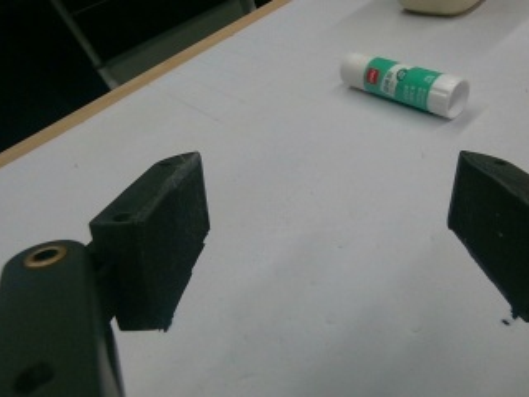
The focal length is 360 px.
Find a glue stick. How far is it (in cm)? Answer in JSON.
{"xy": [428, 90], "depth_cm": 22.8}
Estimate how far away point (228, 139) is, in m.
0.281
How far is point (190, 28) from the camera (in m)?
1.654
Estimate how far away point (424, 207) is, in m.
0.191
